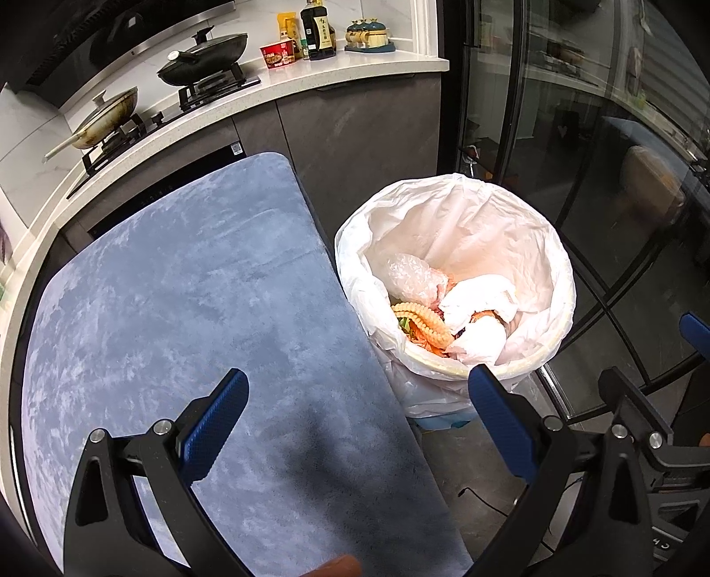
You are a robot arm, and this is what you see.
- Work out how far point (x=385, y=114) is from the camera's viewpoint. I need it in millimetres. Number only.
= 700
- Which is the more distant of the lined trash bin at pixel (x=453, y=284) and the blue-covered table at pixel (x=187, y=311)?
= lined trash bin
- Which is at a greater distance from the camera, point (x=156, y=100) or point (x=177, y=385)?
= point (x=156, y=100)
- What is the direct line distance between the lined trash bin at pixel (x=453, y=284) and the blue-covered table at pixel (x=187, y=311), in millimetres? Number only.
= 340
- Distance of point (x=314, y=152) from the lens, in millimetres? Number only.
= 727
- What distance is point (x=287, y=261) from the camera at, in millimetres? Number only.
= 265
- please estimate depth for point (x=335, y=150)
I need it in millimetres. Number only.
= 747
